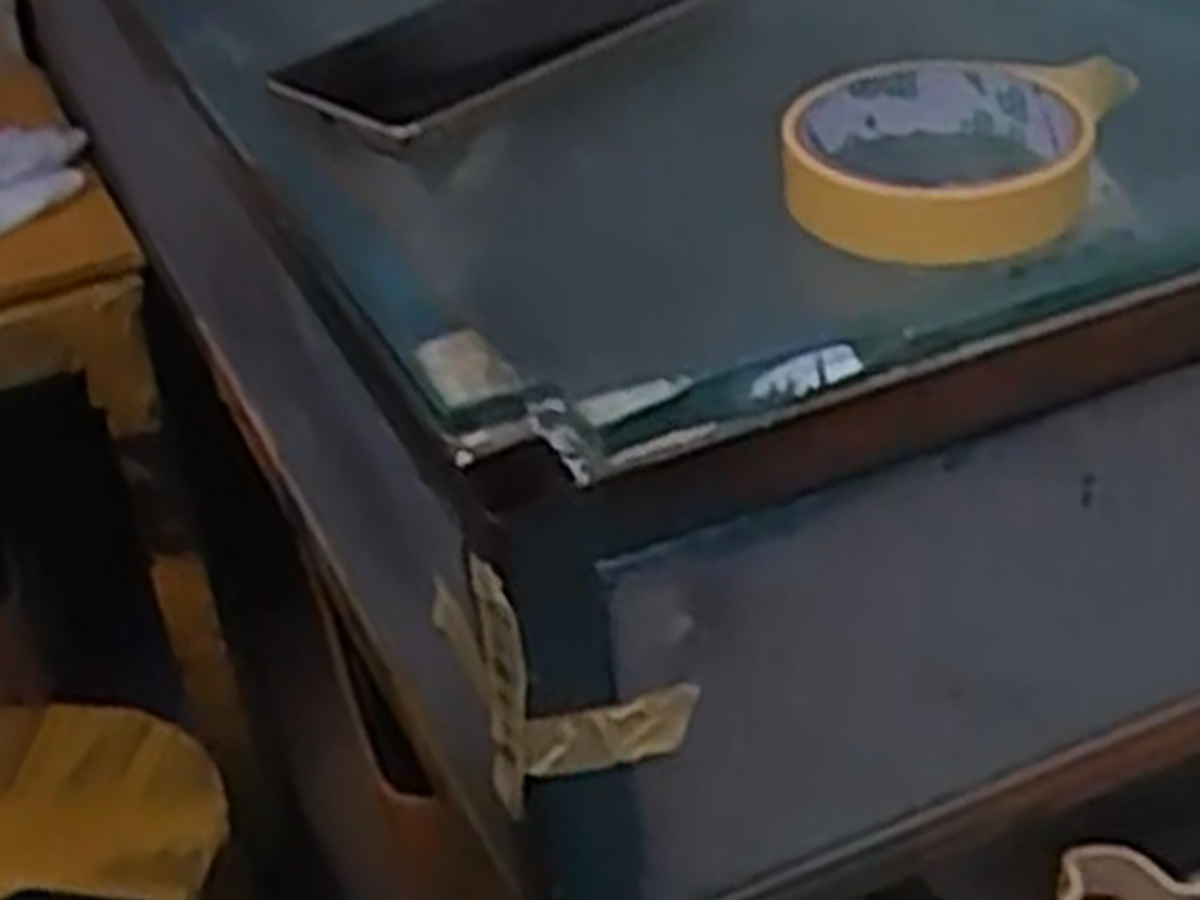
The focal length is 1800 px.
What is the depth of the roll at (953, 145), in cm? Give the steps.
Endpoints: (780, 168), (1094, 163)
Actual size: about 8.9 cm
Apparent size = sqrt((1094 - 780)^2 + (168 - 163)^2) = 314 px
Distance = focal length * actual size / apparent size = 1800 * 8.9 / 314 = 51.0 cm
